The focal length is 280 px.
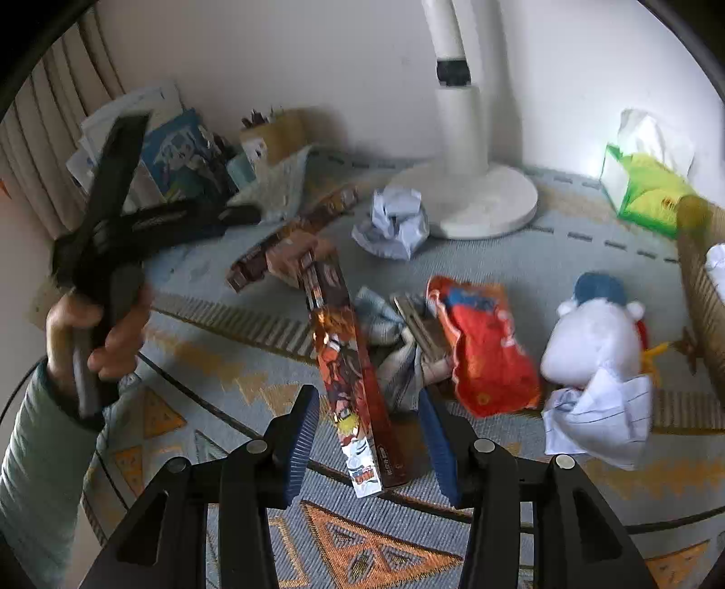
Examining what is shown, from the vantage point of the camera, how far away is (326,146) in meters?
0.324

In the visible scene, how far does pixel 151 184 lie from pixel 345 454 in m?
0.507

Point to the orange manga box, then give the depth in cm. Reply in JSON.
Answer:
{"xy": [351, 376], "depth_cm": 13.5}

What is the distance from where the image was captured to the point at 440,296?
14.6 centimetres

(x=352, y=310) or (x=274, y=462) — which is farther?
(x=352, y=310)

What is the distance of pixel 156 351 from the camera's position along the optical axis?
0.226m

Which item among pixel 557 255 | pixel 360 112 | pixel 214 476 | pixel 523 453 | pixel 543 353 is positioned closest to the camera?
pixel 214 476

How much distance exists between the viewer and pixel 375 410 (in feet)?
0.413

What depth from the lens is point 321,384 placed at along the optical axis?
0.163m

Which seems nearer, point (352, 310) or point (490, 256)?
point (352, 310)

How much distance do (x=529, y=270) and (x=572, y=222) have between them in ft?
0.311

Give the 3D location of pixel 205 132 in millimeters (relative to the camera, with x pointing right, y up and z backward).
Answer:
(-297, 347, -369)

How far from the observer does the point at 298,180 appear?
30.5 centimetres

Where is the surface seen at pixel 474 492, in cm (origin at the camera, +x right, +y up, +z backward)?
(2.9, -4.7, -6.0)

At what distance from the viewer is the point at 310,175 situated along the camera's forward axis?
12.68 inches

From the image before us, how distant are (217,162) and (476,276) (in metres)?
0.434

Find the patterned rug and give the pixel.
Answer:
(503, 543)

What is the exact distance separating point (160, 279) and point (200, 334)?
0.194 m

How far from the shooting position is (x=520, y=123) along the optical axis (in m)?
0.231
